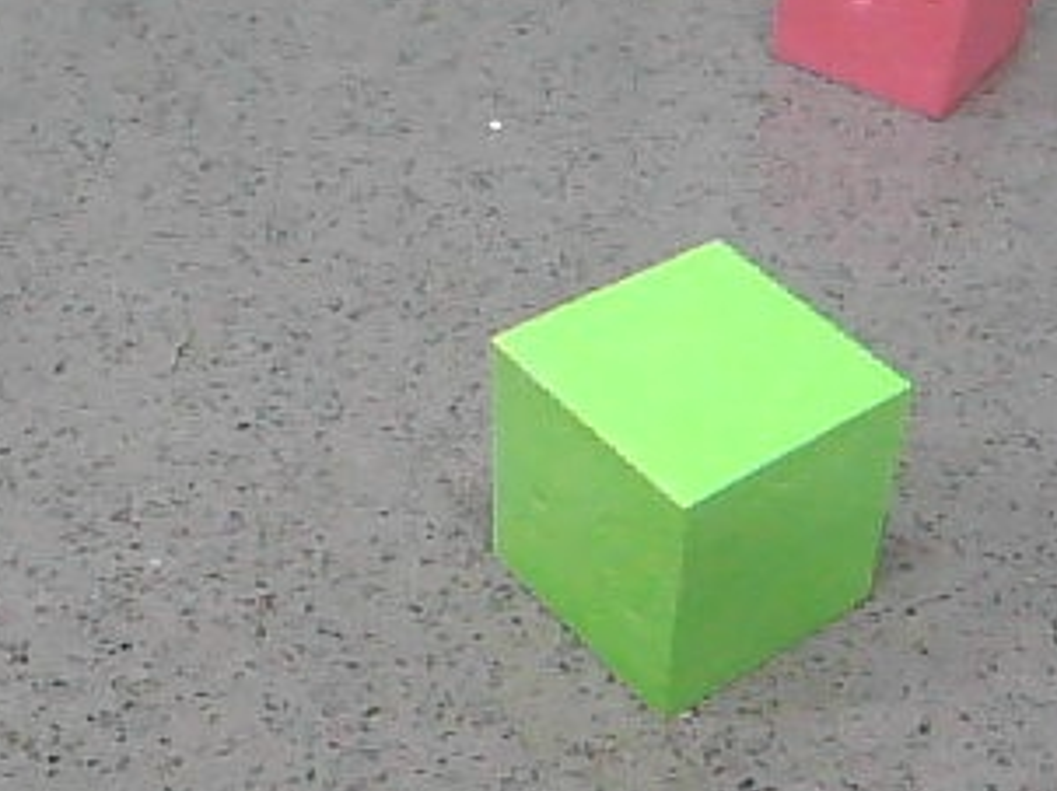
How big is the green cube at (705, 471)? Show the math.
Real size ~ 9.0 cm
Edges: (547, 313), (844, 610)
Size in pixels = sqrt((844 - 547)**2 + (610 - 313)**2) = 420 px
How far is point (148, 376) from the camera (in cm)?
41.3
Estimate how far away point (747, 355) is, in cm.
33.9
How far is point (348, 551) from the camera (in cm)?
37.9
